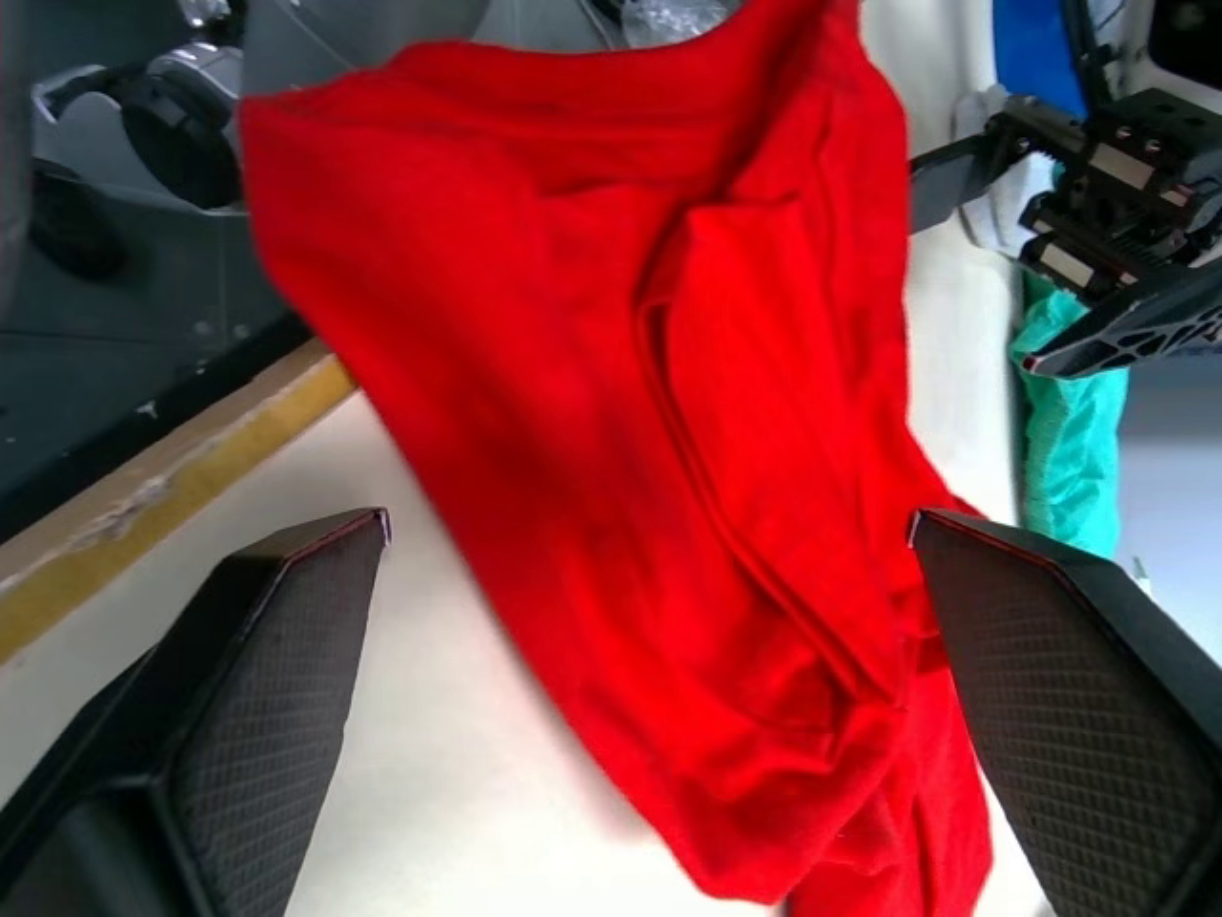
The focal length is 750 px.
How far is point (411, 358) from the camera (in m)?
0.11
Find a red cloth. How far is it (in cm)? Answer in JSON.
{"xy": [604, 277], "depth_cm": 13.5}
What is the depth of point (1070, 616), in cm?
6.9
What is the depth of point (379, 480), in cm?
10.8
